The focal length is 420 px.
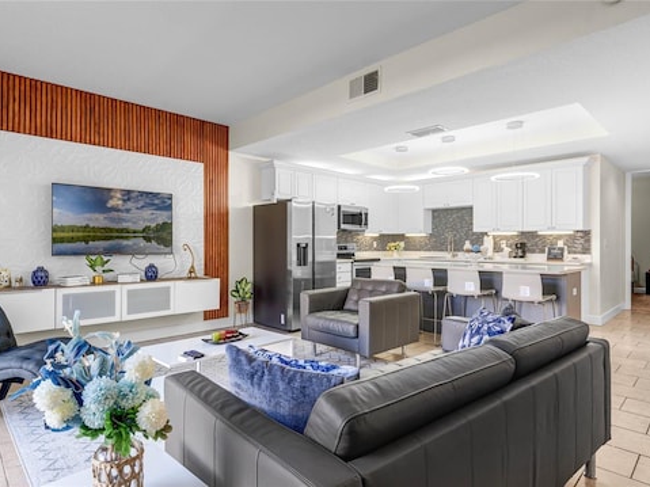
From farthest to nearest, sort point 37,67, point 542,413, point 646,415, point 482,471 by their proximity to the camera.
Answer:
1. point 37,67
2. point 646,415
3. point 542,413
4. point 482,471

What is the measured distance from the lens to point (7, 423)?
268 cm

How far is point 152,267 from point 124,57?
2.33 metres

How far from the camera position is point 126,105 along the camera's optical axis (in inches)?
192

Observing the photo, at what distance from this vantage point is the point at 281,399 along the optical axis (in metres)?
1.38

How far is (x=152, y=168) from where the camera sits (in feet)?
16.8

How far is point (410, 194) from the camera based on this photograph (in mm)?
8563

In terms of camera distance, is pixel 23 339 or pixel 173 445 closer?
pixel 173 445

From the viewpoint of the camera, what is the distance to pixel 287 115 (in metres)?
4.92

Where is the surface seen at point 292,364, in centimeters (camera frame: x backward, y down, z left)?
(-152, 44, 12)

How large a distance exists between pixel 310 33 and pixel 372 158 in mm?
4167

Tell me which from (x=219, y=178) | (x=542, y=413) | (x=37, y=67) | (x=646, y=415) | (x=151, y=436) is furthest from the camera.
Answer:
(x=219, y=178)

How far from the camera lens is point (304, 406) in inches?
52.7

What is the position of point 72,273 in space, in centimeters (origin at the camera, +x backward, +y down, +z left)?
(-444, 33, 280)

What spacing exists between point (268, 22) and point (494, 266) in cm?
391

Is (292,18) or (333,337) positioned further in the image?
(333,337)

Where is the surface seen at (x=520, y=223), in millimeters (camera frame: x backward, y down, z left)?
(-7067, -328, -3120)

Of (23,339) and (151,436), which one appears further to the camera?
(23,339)

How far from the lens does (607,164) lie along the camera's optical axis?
6.77 metres

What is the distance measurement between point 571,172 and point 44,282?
7.07m

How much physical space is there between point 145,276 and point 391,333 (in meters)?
2.93

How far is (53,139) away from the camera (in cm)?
432

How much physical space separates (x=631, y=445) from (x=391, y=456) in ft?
7.77
